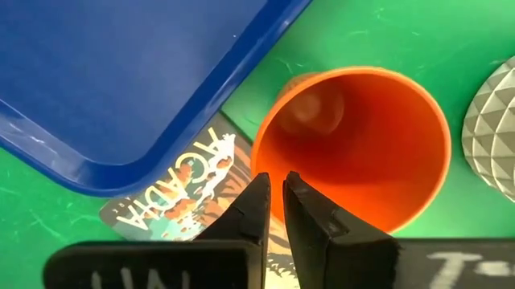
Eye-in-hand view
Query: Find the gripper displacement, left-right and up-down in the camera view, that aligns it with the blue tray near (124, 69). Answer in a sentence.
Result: To line the gripper up with the blue tray near (124, 69), it should move 112mm to the left and 38mm up.
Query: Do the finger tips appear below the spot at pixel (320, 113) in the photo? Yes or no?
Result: Yes.
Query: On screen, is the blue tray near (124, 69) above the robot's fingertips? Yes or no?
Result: Yes.
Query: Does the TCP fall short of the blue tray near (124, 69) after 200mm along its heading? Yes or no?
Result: No.
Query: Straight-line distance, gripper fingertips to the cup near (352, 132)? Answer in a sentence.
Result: Measured at the fingertips, my distance to the cup near (352, 132) is 95mm.
